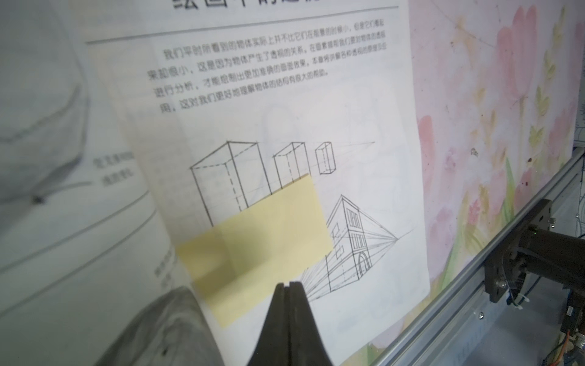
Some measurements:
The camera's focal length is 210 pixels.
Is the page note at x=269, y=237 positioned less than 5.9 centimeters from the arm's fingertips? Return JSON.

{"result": true}

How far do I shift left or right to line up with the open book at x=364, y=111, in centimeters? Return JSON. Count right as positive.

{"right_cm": 5.0}

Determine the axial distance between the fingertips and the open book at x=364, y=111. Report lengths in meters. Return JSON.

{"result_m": 0.079}

